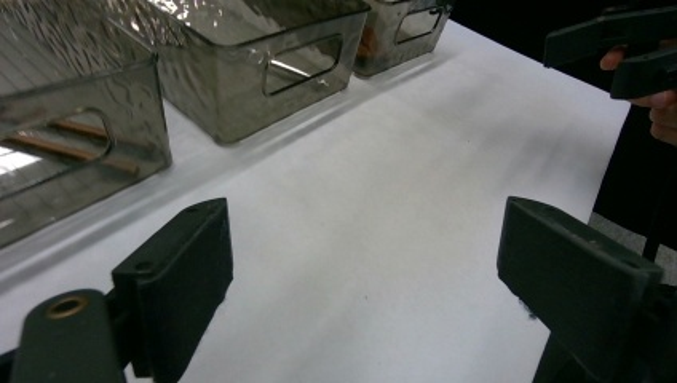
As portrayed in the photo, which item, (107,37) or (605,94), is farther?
(605,94)

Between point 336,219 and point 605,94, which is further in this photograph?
point 605,94

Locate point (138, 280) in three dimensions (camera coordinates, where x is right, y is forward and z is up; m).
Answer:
(-0.035, 0.060, -0.016)

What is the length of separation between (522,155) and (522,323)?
17.7 centimetres

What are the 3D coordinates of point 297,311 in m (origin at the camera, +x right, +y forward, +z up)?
(-0.021, 0.181, -0.063)

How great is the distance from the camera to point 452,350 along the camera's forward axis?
185 millimetres

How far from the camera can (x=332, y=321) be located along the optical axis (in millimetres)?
182

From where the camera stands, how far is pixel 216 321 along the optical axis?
170 millimetres

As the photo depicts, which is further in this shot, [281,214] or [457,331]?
[281,214]

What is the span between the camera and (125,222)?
19.5 cm

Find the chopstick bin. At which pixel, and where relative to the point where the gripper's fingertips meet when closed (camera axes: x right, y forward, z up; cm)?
(79,136), offset (-18.0, 11.2, 4.4)

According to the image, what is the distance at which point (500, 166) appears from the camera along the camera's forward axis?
307mm

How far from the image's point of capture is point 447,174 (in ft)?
0.933

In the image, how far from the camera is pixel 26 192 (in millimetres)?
161

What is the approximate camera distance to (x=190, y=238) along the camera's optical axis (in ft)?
0.245

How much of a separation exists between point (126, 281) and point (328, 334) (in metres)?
0.133

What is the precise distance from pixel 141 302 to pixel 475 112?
14.32 inches

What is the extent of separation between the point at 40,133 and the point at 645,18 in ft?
1.351
